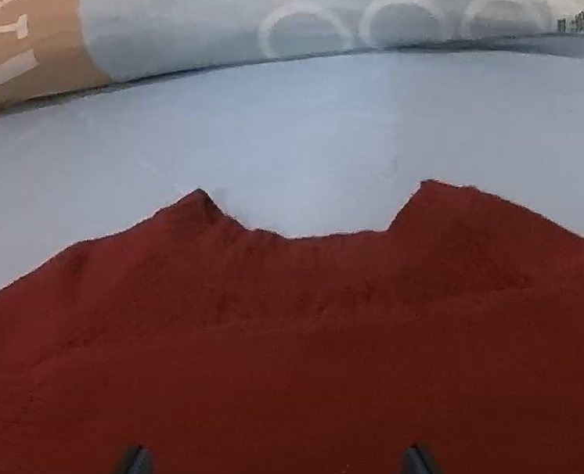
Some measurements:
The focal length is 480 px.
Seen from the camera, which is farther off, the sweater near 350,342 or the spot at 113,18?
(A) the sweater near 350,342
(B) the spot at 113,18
(B) the spot at 113,18

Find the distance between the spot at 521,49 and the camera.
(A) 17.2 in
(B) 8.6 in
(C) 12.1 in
(A) 17.2 in

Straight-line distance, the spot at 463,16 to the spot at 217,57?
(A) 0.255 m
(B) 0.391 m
(A) 0.255 m

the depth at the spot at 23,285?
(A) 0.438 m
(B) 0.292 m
(B) 0.292 m

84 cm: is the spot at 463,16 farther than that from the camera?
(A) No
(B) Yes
(A) No

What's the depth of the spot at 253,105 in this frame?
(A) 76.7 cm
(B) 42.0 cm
(B) 42.0 cm

